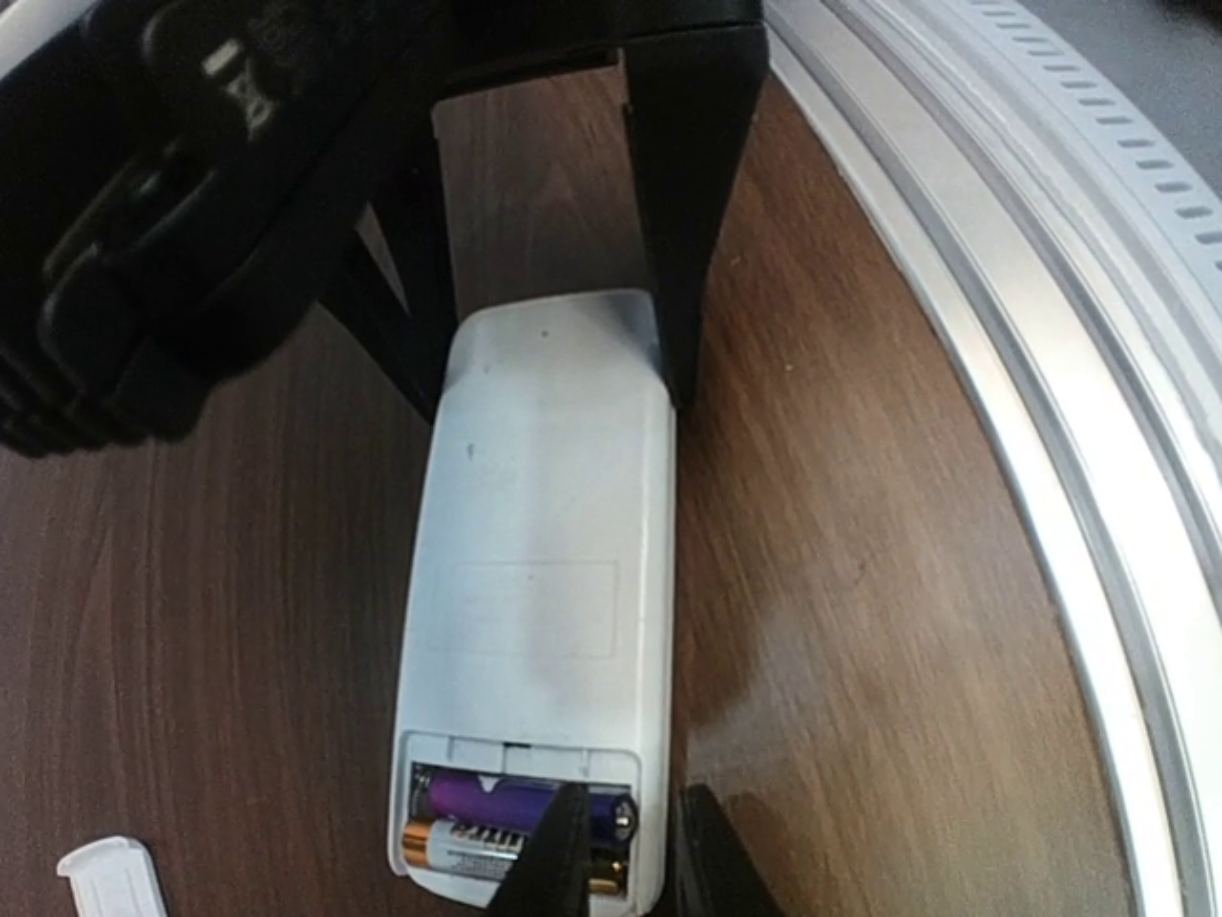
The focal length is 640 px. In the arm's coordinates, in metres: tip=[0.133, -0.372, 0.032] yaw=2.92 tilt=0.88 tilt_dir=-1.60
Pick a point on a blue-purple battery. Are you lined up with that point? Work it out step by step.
Blue-purple battery: pixel (510, 803)
Where the gripper would land if lowered straight down: (649, 805)
Gap right in the image ≈ -0.025 m
Gap up in the image ≈ -0.001 m
Image right, in the arm's axes = (cos(yaw), sin(yaw)) = (cos(2.92), sin(2.92)) = (-0.976, 0.220)
Image up, in the arm's axes = (-sin(yaw), cos(yaw)) = (-0.220, -0.976)
Move = gap right × image right + gap up × image up = -0.025 × (-0.976, 0.220) + (-0.001) × (-0.220, -0.976) = (0.025, -0.005) m
New position = tip + move = (0.133, -0.372) + (0.025, -0.005) = (0.158, -0.377) m
Distance to move = √(0.025² + (-0.005)²) = 0.025 m
Lined up (within 0.02 m)? 0.025 ≥ 0.02, so no
